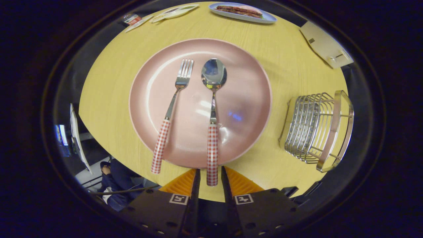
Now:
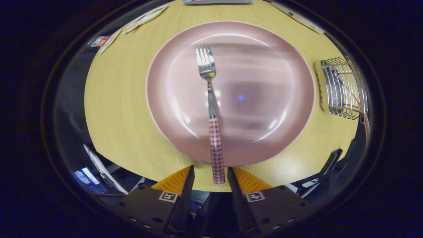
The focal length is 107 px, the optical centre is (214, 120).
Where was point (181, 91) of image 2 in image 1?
[156, 92]
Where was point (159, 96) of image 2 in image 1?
[140, 91]
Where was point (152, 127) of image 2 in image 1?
[128, 113]
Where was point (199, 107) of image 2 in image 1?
[162, 109]
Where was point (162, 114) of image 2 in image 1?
[136, 105]
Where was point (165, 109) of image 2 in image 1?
[140, 102]
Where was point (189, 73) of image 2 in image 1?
[167, 80]
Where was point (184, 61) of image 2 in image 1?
[169, 69]
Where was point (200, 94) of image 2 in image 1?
[167, 99]
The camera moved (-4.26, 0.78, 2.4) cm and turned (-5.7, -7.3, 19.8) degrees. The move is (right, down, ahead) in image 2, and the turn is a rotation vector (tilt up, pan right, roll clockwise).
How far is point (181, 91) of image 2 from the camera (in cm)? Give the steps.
In image 1: (156, 92)
Lens distortion: too large to triangulate
Estimated depth ~ 11.8 cm
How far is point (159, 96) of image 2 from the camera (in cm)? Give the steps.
In image 1: (140, 91)
Lens distortion: too large to triangulate
Estimated depth ~ 11.3 cm
